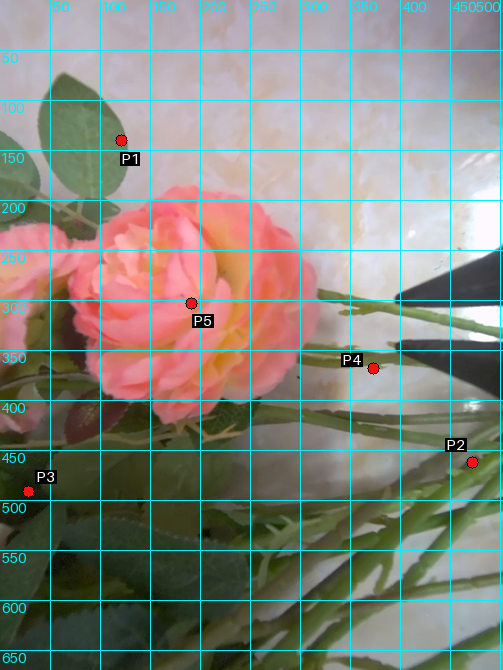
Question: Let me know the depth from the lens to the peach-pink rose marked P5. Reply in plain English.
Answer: Somewhere near 2.7 inches.

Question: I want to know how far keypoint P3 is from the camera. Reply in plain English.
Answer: I'd estimate 4.9 inches.

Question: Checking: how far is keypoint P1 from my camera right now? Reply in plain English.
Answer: Approximately 4.2 inches.

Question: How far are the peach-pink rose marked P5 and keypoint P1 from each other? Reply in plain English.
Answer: It's about 3.4 inches.

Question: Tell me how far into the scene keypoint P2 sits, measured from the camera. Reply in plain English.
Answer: About 4.8 inches from the camera.

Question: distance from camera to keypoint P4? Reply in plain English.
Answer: Maybe 5.6 inches.

